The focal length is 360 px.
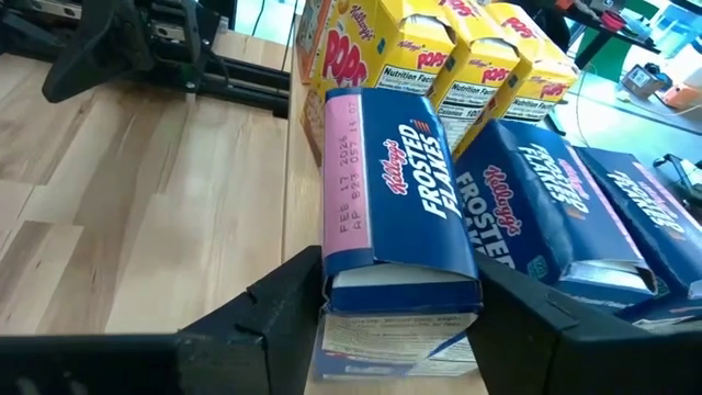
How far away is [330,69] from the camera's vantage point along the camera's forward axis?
23.7cm

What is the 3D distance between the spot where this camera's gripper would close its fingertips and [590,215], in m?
0.067

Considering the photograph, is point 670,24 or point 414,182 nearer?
point 414,182

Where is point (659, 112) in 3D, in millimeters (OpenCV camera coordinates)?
(3314, -945, 3882)

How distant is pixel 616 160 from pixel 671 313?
0.067 metres

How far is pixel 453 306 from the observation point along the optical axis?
0.082 meters

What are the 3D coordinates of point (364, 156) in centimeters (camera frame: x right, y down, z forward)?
(0.1, -1.1, 9.3)

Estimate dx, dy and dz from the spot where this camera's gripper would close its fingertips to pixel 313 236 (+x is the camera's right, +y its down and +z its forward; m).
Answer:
(-0.040, 0.006, 0.118)

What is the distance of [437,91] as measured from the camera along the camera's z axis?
211 millimetres

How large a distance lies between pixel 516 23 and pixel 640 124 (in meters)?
4.224

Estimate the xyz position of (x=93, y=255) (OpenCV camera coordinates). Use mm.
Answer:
(-236, 51, 313)

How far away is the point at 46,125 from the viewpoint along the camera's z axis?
1.227 feet

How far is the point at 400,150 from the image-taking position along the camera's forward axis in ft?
0.318

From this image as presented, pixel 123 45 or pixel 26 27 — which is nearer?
pixel 123 45

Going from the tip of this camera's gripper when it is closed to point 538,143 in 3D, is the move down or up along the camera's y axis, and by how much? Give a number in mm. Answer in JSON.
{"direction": "up", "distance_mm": 39}

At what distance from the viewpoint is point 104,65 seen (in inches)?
9.77

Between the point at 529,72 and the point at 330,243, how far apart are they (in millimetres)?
183

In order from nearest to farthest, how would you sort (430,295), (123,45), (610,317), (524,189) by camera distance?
(610,317)
(430,295)
(524,189)
(123,45)

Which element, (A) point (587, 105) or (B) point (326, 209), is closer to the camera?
(B) point (326, 209)

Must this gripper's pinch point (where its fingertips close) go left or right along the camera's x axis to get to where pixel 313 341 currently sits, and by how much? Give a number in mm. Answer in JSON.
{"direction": "left", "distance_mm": 22}

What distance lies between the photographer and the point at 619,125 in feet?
10.680

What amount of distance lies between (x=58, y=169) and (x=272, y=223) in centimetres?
21.5

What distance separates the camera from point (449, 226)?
8.6 centimetres

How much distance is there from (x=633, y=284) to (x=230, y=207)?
0.361 metres

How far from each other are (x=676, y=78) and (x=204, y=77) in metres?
5.231

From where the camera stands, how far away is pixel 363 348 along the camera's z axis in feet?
0.348

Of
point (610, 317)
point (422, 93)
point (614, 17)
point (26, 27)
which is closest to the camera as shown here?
point (610, 317)
